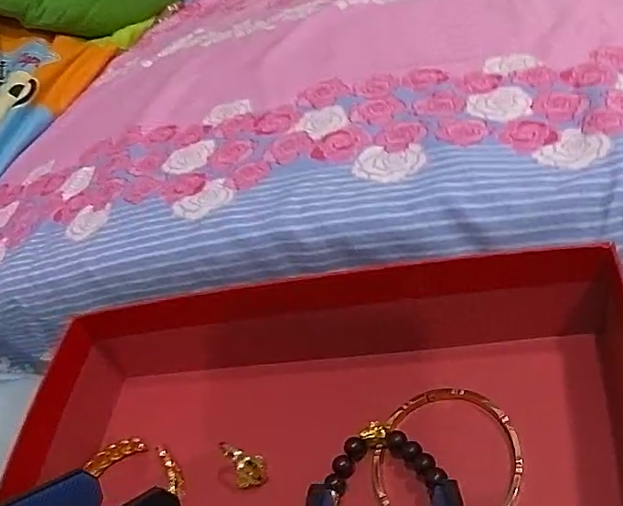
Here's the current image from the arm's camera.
Of the spot at pixel x=8, y=203 and the spot at pixel x=468, y=222, nearest the camera position is the spot at pixel x=468, y=222.
The depth of the spot at pixel x=35, y=468 is 21.4 centimeters.
The spot at pixel x=8, y=203 lies at a distance from the spot at pixel x=35, y=468 of about 31.0 centimeters.
Measured from the camera, the spot at pixel x=270, y=15 is 58.2 centimeters away.
The spot at pixel x=467, y=345 is at a depth of 22.4 centimeters.
In this image, the depth of the spot at pixel x=420, y=382 is roughly 21.9 centimeters.
The spot at pixel x=116, y=100 lies at roughly 53.0 centimeters from the camera.
